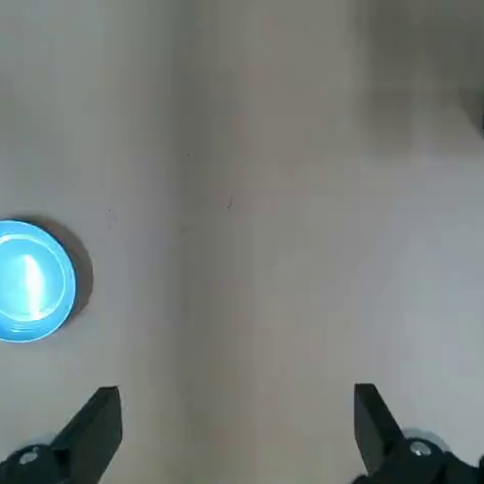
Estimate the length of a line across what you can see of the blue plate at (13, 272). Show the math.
Actual size ≈ 20.0 cm
Edges: (14, 220), (14, 341)
Size in the image = 341 - 220 = 121 px
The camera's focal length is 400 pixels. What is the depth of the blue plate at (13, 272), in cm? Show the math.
Distance from the camera = focal length * actual size / size in the image = 400 * 20.0 / 121 = 66.1 cm
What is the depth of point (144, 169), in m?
0.63
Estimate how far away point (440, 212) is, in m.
0.62
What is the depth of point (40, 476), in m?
0.09
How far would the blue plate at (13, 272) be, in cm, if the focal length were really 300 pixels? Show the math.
Distance from the camera = focal length * actual size / size in the image = 300 * 20.0 / 121 = 49.6 cm
